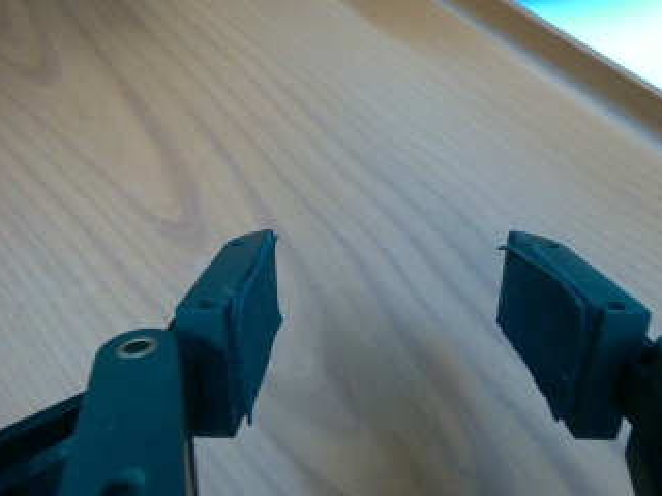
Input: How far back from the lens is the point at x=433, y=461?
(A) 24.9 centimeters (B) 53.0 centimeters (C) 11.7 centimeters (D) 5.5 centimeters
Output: (C)
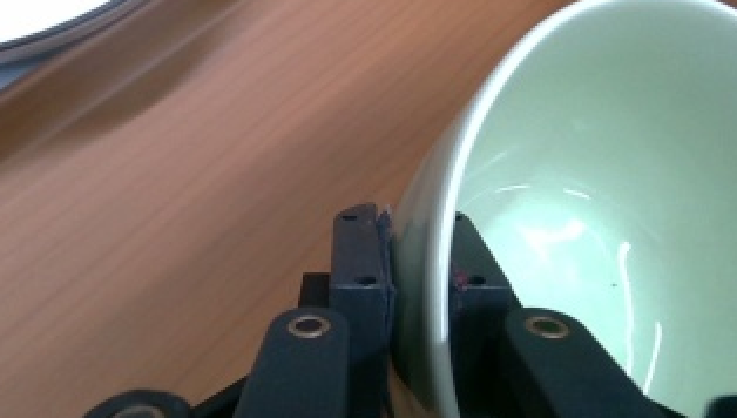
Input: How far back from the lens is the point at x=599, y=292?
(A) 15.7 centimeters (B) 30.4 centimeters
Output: (A)
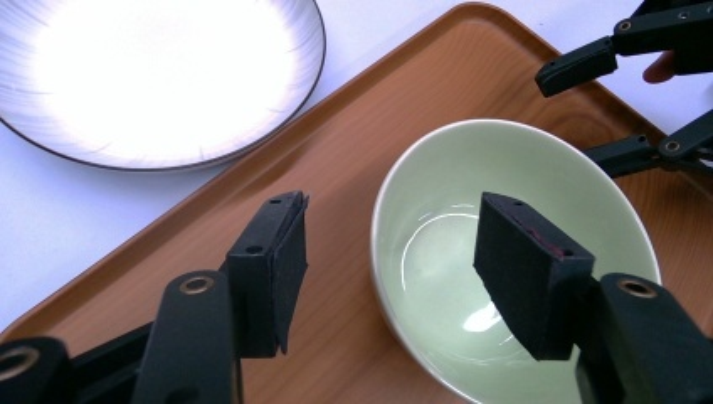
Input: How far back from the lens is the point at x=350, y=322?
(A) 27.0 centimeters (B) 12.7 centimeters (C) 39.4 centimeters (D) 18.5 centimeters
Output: (D)
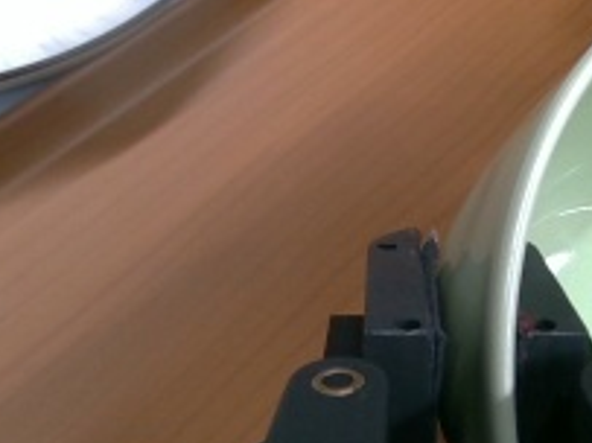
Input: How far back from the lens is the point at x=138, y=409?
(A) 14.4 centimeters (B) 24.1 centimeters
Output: (A)
